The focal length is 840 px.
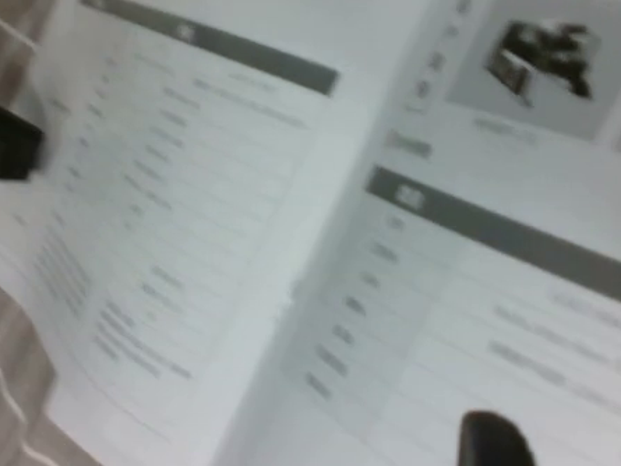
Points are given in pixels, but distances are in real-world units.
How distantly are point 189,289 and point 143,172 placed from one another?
0.170 ft

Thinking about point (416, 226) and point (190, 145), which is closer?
point (416, 226)

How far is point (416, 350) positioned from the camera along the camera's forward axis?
0.627 ft

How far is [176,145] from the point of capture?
0.280 m

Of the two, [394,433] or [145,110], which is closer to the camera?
[394,433]

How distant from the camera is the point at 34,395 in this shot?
13.28 inches

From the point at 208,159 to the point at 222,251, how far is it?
0.103 ft

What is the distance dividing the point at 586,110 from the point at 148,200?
6.21 inches

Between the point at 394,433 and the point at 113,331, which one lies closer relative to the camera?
the point at 394,433

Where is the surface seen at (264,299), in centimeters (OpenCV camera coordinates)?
(-1.3, 1.9, 24.5)

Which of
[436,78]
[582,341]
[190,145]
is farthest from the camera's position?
[190,145]

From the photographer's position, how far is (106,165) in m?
0.309

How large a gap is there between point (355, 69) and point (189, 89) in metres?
0.067

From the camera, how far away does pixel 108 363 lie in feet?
0.929

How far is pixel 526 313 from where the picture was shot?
17.6 cm

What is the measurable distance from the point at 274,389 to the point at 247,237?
0.047m

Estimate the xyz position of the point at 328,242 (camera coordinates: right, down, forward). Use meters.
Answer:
(0.005, 0.002, 0.231)

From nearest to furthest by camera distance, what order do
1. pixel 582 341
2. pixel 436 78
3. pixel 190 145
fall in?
pixel 582 341, pixel 436 78, pixel 190 145

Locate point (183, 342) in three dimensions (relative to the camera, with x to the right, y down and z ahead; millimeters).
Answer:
(-39, 34, 260)

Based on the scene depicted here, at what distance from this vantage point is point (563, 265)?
17.3cm

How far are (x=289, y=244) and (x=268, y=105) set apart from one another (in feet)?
0.140

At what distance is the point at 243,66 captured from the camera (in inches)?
10.27

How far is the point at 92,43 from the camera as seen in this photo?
338 millimetres
